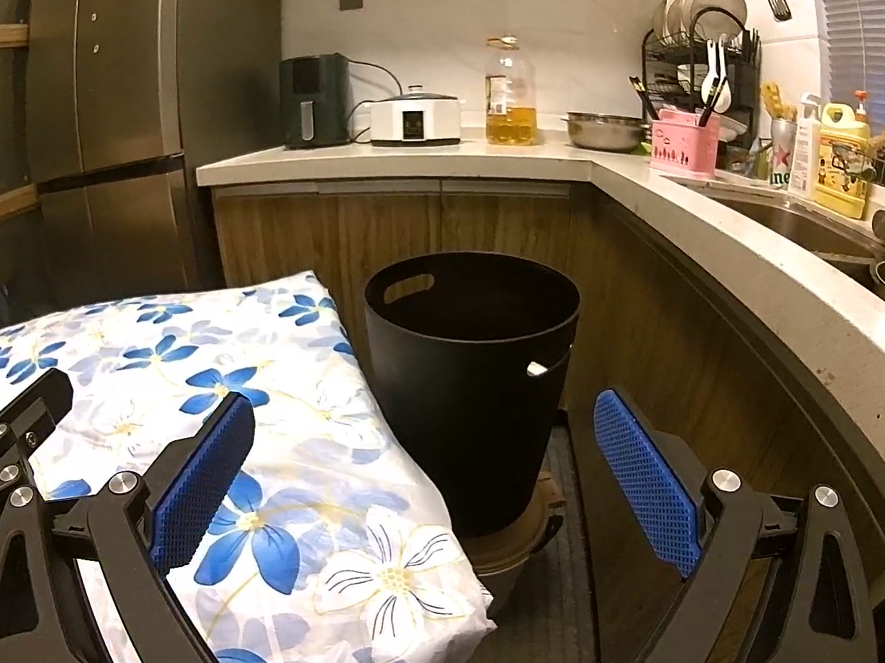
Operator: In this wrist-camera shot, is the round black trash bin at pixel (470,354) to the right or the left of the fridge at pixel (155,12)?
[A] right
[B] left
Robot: [A] right
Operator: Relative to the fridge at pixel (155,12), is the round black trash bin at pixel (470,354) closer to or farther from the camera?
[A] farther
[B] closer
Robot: [B] closer
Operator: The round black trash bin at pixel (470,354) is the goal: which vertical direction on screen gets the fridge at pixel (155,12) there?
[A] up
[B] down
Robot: [B] down
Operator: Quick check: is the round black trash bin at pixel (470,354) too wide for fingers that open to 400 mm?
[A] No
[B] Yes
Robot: [A] No
